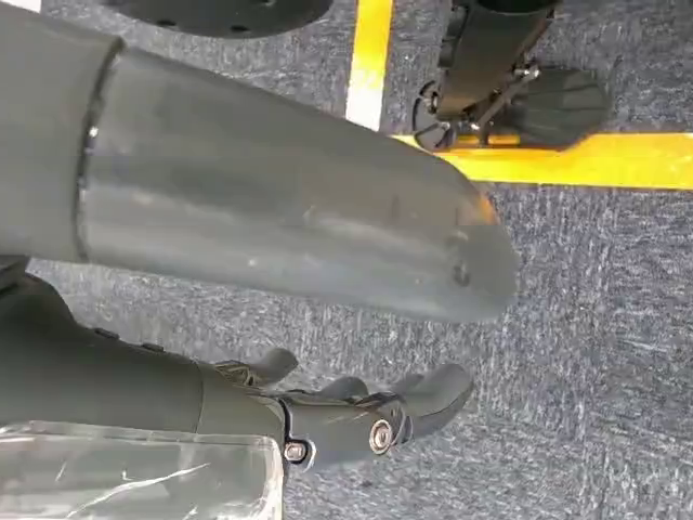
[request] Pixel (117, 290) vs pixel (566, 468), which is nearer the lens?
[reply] pixel (566, 468)
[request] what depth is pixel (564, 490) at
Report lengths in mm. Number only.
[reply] 601
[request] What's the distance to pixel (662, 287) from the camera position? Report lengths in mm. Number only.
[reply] 539
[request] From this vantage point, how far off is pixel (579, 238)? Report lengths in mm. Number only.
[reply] 583
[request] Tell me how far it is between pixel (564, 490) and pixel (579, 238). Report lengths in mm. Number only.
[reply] 326
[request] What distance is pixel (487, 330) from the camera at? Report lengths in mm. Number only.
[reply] 647
